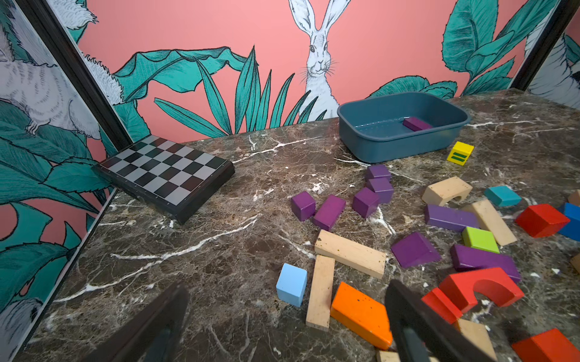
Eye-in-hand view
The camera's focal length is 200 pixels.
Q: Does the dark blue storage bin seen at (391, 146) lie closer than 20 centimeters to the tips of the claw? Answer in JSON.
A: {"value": false}
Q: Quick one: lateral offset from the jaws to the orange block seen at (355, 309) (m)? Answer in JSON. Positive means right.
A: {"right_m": 0.073}
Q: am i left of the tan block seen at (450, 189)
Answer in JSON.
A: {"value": true}
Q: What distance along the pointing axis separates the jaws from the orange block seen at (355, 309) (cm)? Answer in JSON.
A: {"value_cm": 6.5}
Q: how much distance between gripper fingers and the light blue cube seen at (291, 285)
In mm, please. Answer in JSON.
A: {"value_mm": 149}
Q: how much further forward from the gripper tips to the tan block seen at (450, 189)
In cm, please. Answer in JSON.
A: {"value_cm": 21.1}
